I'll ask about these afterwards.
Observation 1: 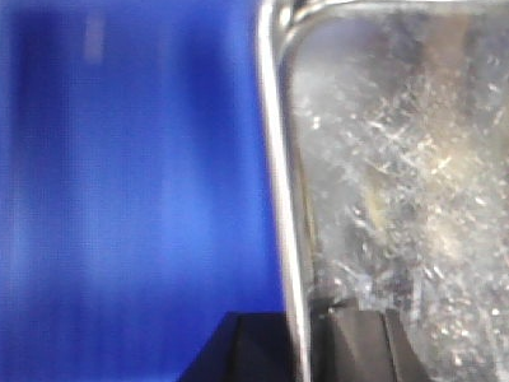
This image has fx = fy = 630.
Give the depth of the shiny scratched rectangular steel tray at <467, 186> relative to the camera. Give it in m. I'd say 0.151 metres.
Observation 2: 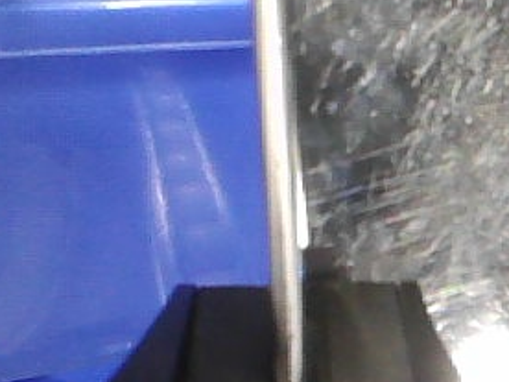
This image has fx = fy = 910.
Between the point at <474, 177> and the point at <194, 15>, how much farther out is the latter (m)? 0.078 metres behind.
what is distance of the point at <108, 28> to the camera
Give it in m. The depth is 0.221 metres.
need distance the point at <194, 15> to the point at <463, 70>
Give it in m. 0.099 metres
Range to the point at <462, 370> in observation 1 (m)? Depth: 0.139 metres.
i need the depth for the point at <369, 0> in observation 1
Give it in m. The depth is 0.152 metres.
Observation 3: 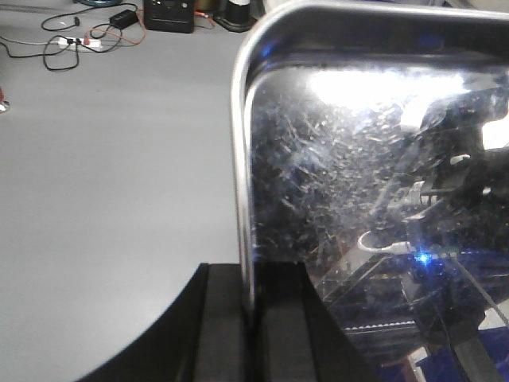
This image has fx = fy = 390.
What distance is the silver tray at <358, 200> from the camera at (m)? Roughly 0.166 metres from the viewpoint.
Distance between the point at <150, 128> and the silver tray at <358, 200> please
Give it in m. 1.597 metres
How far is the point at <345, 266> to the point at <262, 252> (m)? Approximately 0.040 metres.
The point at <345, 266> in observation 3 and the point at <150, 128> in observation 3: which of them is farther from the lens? The point at <150, 128> in observation 3 lies farther out.
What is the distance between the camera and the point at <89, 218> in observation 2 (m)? About 0.289 metres from the camera.
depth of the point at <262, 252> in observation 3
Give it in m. Depth: 0.158 metres.
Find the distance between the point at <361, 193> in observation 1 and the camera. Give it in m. Maybe 0.143 metres.
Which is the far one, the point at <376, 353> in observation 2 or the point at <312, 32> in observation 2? The point at <312, 32> in observation 2 is farther.
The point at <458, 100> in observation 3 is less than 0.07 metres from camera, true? No
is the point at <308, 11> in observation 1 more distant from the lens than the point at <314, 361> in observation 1 Yes
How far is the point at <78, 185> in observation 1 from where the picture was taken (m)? The point at <78, 185> in observation 1 sits about 0.724 metres away.
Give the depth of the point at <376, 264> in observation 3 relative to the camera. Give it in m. I'd say 0.180 metres.
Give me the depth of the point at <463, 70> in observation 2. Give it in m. That's 0.150 metres.
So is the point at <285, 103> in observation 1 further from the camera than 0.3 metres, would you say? No
